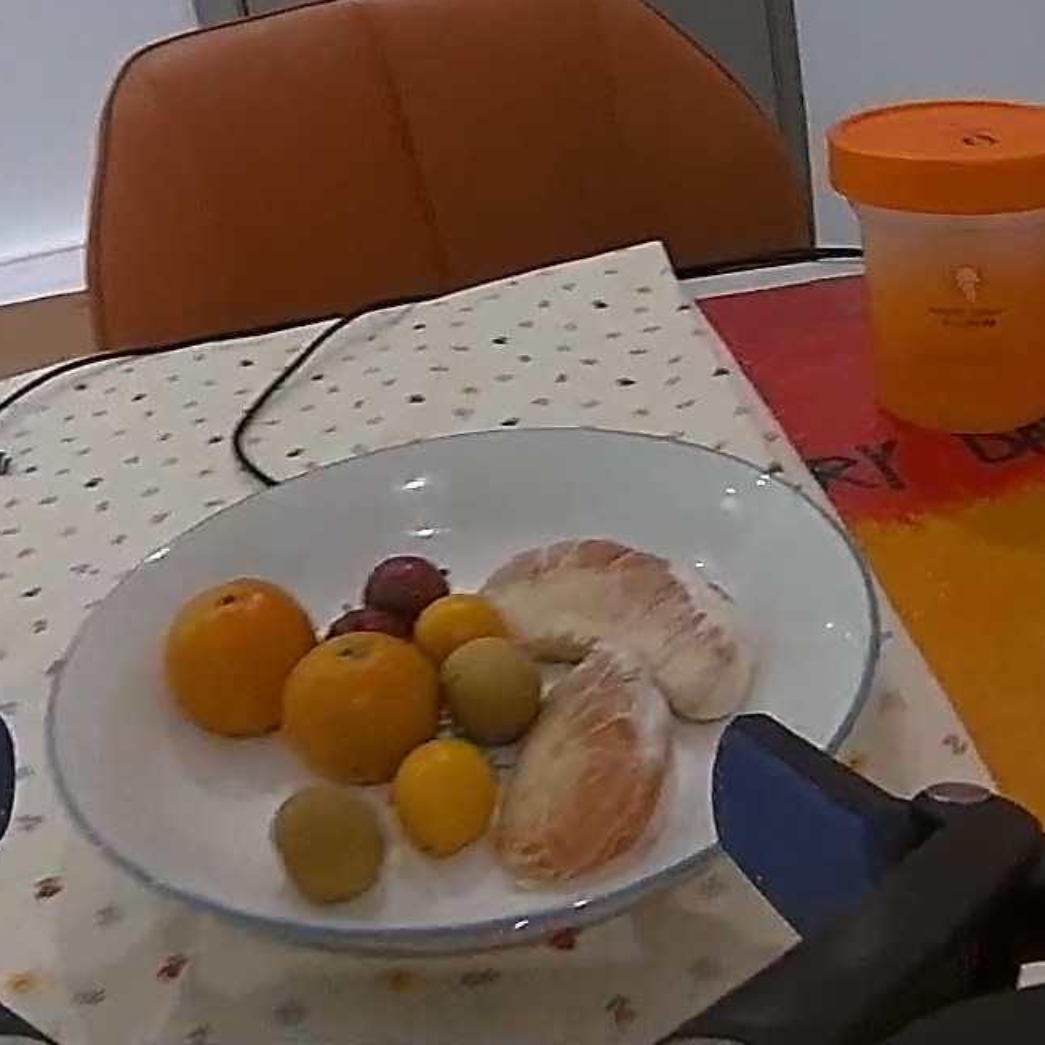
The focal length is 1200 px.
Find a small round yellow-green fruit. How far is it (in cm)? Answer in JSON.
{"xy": [327, 836], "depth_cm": 24.8}
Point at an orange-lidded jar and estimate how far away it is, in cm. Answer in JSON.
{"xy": [967, 192], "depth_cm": 34.8}
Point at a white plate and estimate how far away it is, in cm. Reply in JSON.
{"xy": [167, 799], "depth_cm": 28.1}
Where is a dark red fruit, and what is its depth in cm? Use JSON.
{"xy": [407, 583], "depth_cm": 32.8}
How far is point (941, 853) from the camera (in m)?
0.079
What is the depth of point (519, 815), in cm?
25.3
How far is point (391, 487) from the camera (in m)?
0.368
